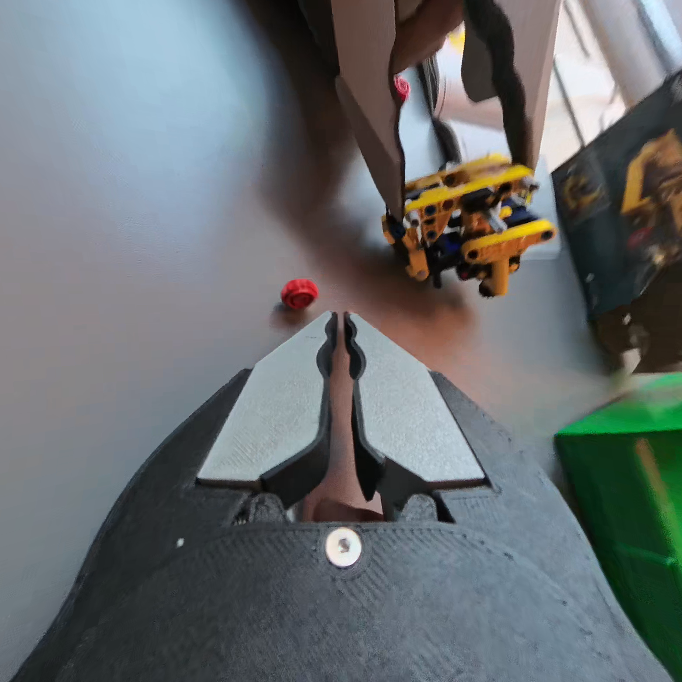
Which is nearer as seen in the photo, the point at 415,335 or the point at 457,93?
the point at 415,335

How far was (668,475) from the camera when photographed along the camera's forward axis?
0.24 m

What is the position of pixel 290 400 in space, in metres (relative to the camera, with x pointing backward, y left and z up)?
(-0.084, 0.014, -0.017)

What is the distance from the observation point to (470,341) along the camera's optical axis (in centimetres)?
19.3

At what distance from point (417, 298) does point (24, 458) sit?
0.618 feet

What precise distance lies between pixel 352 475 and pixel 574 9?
659mm

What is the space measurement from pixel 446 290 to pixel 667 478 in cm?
24.5

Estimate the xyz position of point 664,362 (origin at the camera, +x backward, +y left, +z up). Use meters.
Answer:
(-0.231, -0.253, -0.017)

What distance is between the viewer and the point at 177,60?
158 millimetres

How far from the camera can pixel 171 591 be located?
4.4 cm

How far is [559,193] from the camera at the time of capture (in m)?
0.27

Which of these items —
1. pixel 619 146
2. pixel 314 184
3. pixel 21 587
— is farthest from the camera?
pixel 619 146

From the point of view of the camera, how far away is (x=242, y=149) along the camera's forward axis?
0.529 ft

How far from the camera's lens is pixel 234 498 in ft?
0.20

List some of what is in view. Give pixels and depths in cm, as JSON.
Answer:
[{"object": "green bin", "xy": [638, 487], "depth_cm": 15.0}, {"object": "small red gear", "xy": [299, 292], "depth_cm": 13.7}]

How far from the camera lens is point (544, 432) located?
0.20 m

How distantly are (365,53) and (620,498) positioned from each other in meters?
0.25
